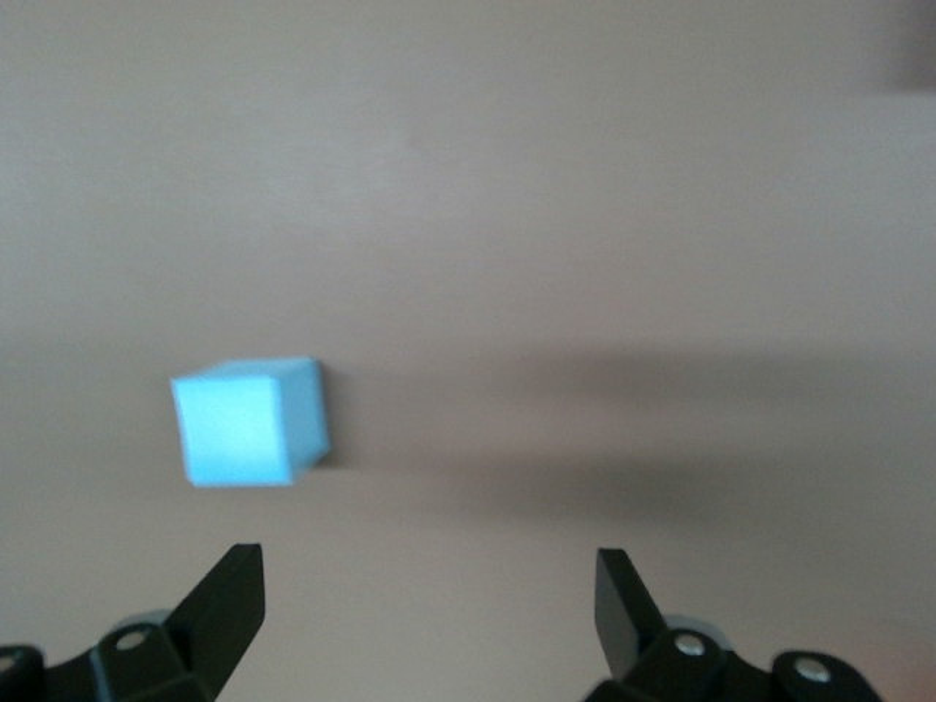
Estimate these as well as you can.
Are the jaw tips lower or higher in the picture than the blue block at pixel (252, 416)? lower
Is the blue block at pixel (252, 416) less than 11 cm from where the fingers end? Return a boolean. false
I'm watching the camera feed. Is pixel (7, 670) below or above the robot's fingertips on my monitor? below
